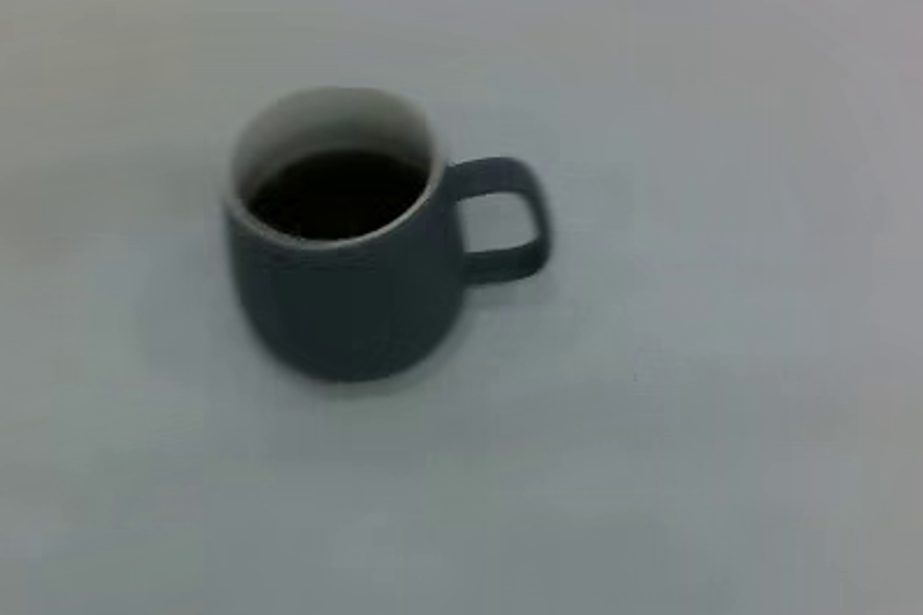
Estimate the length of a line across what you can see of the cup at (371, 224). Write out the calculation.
True span ≈ 11.0 cm
Endpoints: (278, 103), (450, 326)
Span in the image = √((450 − 278)² + (326 − 103)²) = 282 px
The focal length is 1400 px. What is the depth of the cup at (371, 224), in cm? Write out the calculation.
Distance from the camera = focal length × true span / span in the image = 1400 × 11.0 / 282 = 54.6 cm
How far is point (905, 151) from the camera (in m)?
0.604
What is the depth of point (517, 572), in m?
0.519
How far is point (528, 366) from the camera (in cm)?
56.4
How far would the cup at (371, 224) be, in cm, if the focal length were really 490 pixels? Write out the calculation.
Distance from the camera = focal length × true span / span in the image = 490 × 11.0 / 282 = 19.1 cm
